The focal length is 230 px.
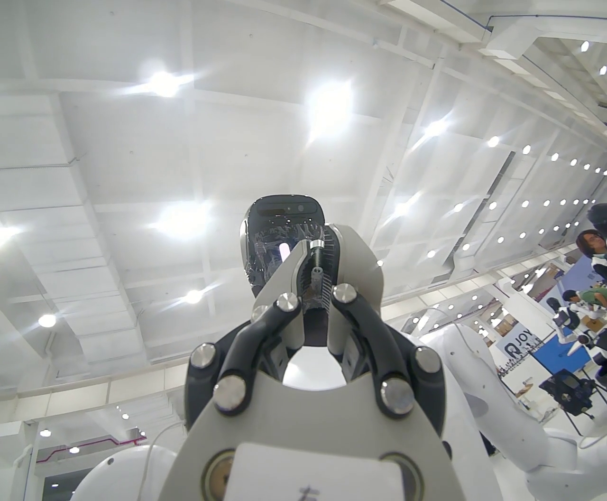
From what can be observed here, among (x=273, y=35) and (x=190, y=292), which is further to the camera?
(x=190, y=292)

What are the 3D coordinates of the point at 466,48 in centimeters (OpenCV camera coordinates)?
(238.4, -290.1, 326.2)

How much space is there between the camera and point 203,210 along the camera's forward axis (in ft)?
11.22

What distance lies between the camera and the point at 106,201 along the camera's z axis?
2.96m

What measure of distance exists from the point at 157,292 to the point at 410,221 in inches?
198.88

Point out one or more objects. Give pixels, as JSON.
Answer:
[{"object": "small silver-headed threaded screw", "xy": [317, 257]}]

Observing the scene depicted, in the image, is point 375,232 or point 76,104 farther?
point 375,232

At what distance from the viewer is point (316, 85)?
3.02 meters

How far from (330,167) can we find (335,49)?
1.56 m

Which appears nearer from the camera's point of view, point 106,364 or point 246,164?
point 246,164

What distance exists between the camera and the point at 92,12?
80.01 inches

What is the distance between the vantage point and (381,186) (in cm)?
418.8

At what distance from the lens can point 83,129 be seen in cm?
251.4

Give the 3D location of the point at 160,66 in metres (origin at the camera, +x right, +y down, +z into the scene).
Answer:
(-1.747, -2.009, 2.481)

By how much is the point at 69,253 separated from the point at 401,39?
5.37 m

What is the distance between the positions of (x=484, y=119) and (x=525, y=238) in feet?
13.64

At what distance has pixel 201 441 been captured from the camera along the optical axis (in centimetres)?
5.0

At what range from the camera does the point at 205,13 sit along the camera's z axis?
2332 millimetres
